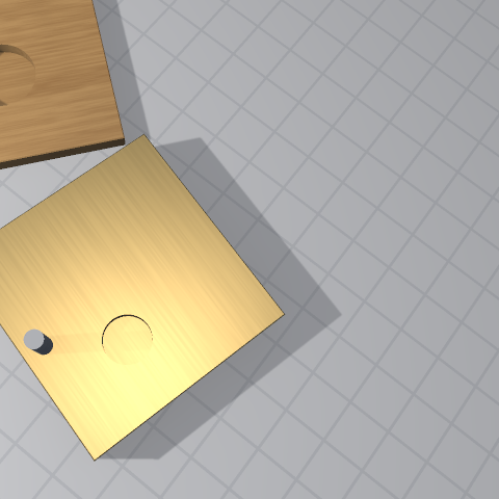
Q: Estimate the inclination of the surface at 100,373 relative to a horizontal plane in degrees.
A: 0
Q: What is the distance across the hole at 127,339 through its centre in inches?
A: 0.8
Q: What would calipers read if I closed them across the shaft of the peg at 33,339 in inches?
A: 0.3
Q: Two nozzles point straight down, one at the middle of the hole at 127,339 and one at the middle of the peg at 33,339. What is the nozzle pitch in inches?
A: 1.3
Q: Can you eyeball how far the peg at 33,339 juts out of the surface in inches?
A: 0.9
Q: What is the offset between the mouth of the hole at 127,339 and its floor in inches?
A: 0.2
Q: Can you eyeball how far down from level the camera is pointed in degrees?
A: 73
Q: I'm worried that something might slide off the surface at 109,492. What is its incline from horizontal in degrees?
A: 0
